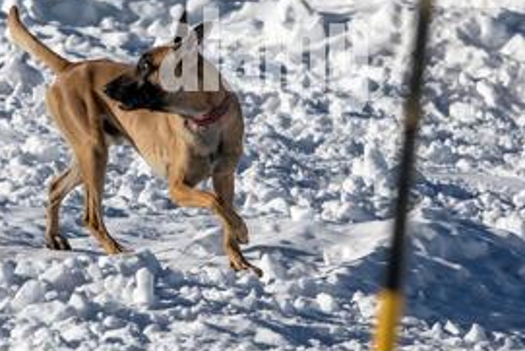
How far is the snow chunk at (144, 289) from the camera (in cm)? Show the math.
Edge pixels: (144, 267), (144, 306)
Real size ~ 15.4 cm
Apparent size = 306 - 267 = 39 px
Focal length ~ 1900 px
Depth = focal length * real size / apparent size = 1900 * 15.4 / 39 = 750.3 cm
